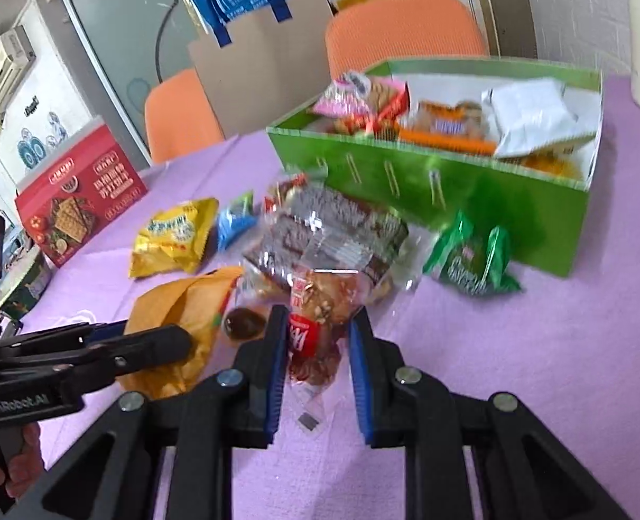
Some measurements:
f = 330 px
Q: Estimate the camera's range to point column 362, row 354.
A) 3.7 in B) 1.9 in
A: A
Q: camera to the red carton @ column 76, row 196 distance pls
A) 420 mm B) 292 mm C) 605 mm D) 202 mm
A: A
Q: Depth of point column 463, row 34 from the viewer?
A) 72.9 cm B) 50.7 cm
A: B
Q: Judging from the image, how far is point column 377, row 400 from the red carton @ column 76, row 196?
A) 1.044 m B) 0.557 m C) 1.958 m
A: B
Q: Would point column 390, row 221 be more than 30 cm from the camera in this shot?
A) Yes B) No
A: B
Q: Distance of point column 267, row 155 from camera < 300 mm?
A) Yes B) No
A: B
